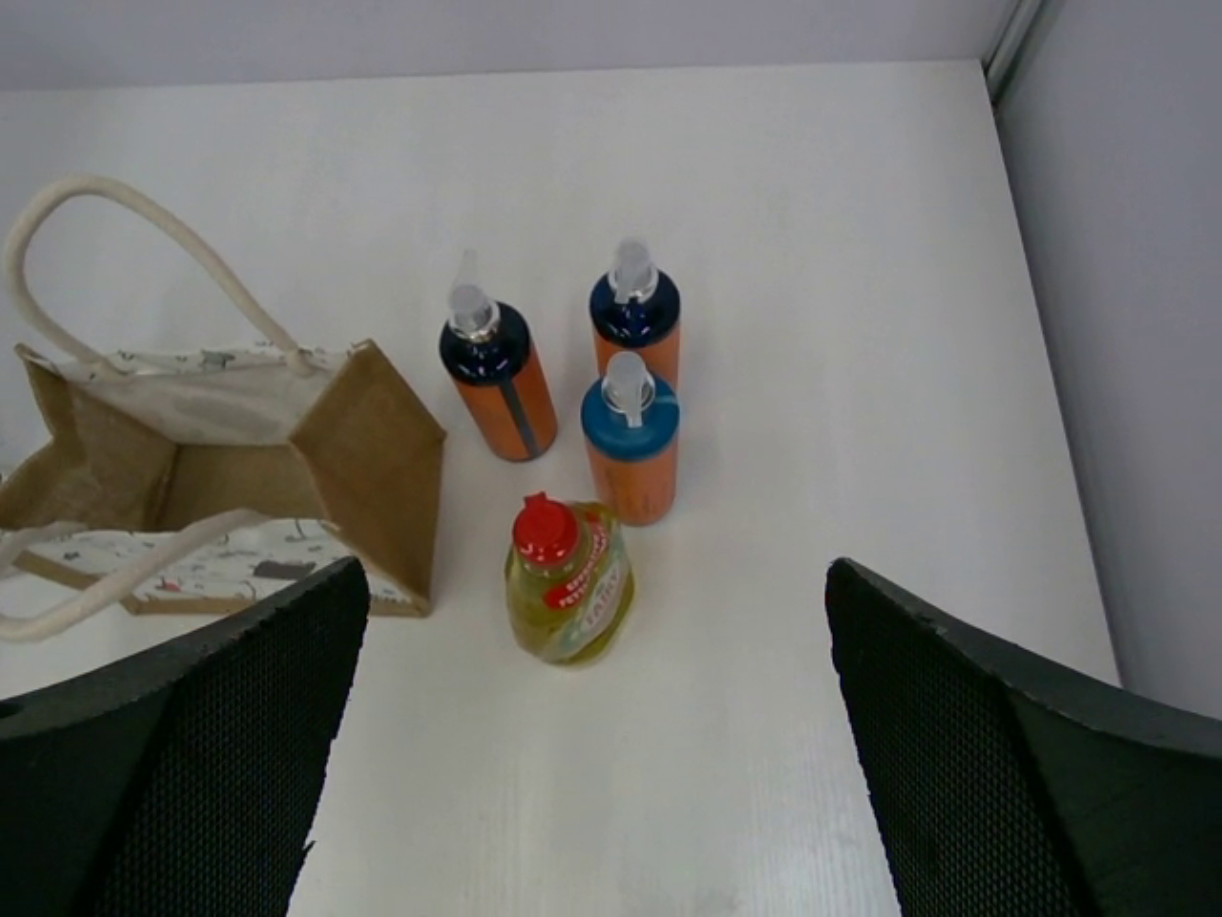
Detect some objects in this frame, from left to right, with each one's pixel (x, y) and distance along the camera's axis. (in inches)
- brown bag with handles: [199, 482]; 21.9 in
- orange bottle: [487, 348]; 16.9 in
- bottle with red cap: [569, 579]; 13.8 in
- orange bottle: [631, 419]; 14.8 in
- orange bottle: [634, 306]; 16.9 in

